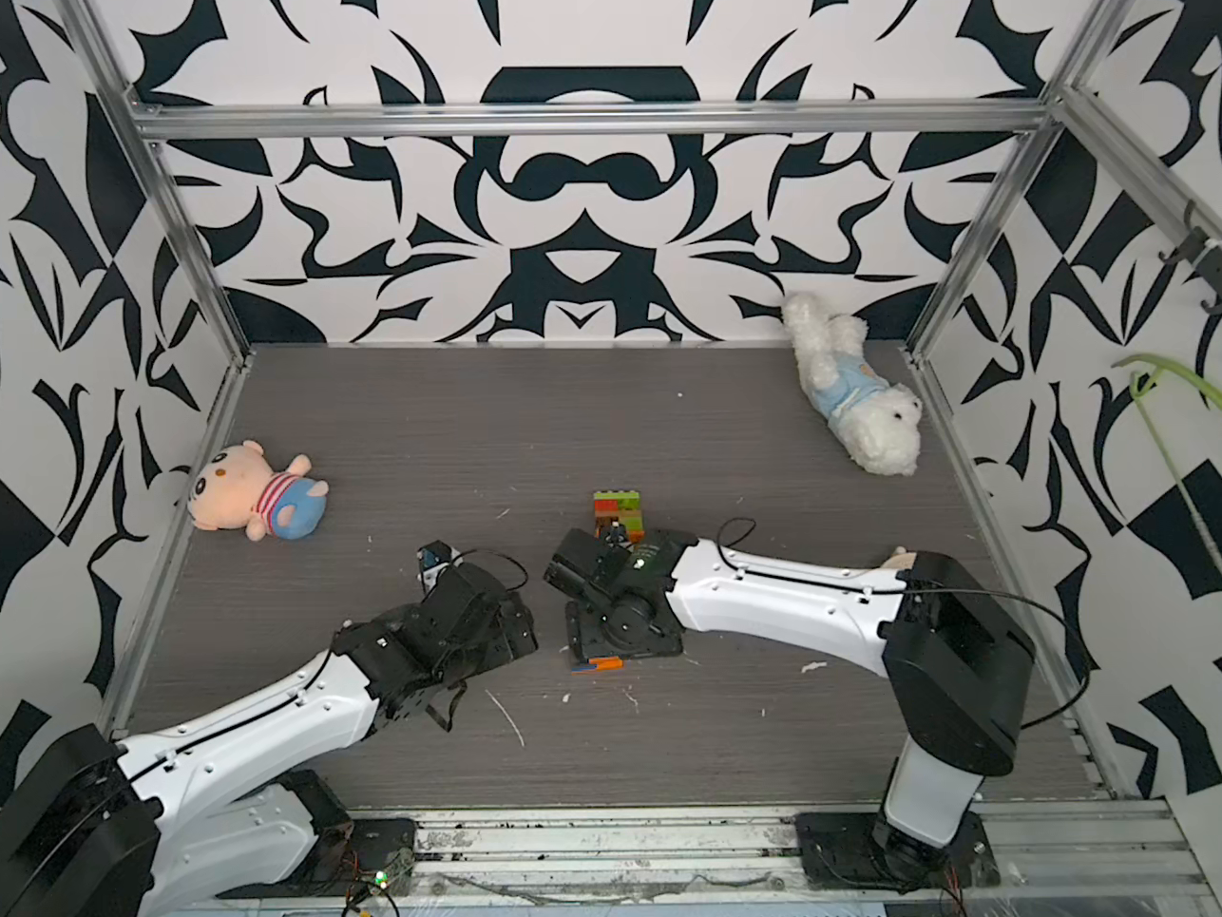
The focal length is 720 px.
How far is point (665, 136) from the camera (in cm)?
99.2
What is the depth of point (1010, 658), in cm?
49.4
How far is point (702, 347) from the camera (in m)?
1.256
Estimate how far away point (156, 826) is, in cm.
42.0
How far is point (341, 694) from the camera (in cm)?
55.4
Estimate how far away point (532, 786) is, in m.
0.801
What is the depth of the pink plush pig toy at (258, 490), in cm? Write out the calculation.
Edge pixels: (188, 476), (328, 505)
Real size ≈ 18.5 cm
Size in the image = √((328 − 188)² + (505 − 476)²) = 143 px
Depth = focal length × real size / size in the image = 720 × 18.5 / 143 = 93.1 cm
